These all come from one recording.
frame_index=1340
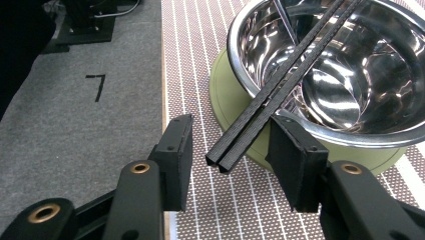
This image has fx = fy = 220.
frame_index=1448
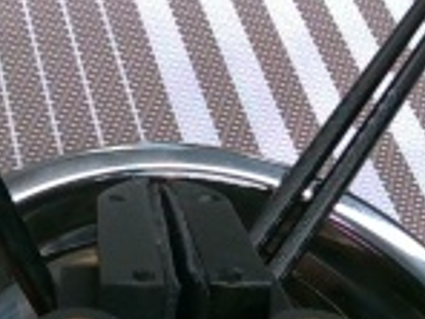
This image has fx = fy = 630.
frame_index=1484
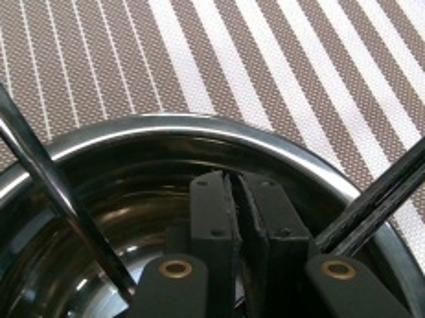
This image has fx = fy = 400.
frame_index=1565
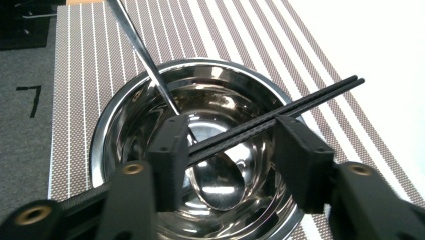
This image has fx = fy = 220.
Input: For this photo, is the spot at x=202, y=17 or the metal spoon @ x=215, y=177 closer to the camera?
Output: the metal spoon @ x=215, y=177
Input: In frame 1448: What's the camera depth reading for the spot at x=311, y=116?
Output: approximately 8.3 inches
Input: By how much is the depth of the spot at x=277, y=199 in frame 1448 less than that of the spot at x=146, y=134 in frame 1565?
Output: 2.3 inches
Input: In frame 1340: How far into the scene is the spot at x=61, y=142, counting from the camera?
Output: approximately 35.5 inches
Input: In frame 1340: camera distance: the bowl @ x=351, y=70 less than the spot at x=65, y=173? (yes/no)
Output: yes
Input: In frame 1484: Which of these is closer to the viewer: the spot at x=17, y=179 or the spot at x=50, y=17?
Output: the spot at x=17, y=179
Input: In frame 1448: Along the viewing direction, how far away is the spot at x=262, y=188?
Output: approximately 4.5 inches
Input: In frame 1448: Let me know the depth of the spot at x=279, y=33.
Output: approximately 8.9 inches
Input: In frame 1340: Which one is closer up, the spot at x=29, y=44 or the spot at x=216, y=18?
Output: the spot at x=216, y=18
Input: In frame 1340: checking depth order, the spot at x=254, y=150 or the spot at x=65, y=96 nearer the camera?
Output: the spot at x=254, y=150
